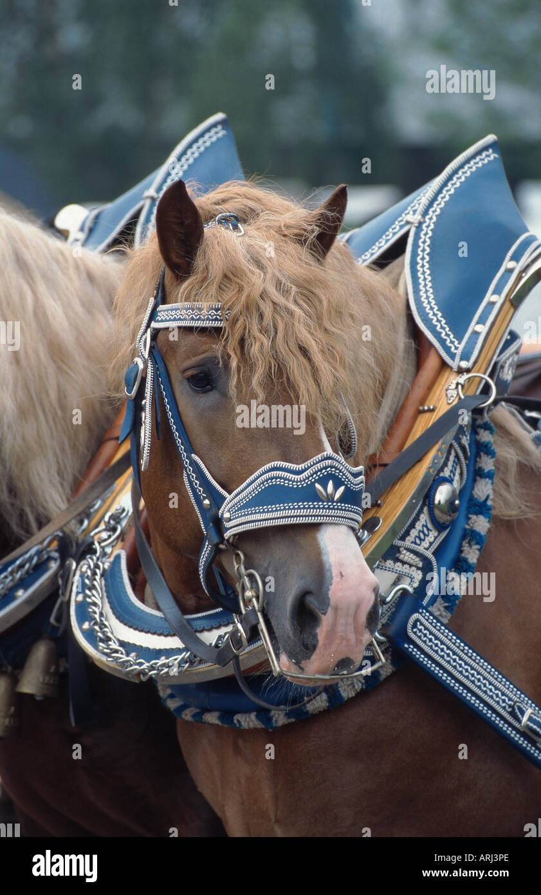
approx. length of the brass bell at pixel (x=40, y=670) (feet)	0.3
